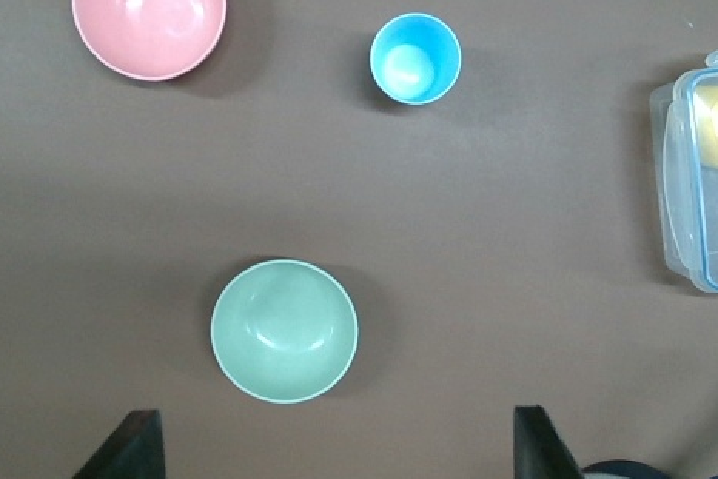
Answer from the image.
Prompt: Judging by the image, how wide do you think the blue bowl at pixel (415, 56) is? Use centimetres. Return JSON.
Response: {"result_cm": 8.2}

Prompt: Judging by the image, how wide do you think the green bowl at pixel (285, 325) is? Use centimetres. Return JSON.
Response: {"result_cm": 13.9}

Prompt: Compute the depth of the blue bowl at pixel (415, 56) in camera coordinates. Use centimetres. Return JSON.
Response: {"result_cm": 57.5}

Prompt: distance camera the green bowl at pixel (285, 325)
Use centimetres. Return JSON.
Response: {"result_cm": 59.3}

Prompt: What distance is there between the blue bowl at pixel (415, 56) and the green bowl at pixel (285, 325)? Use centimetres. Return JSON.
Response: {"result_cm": 29.4}

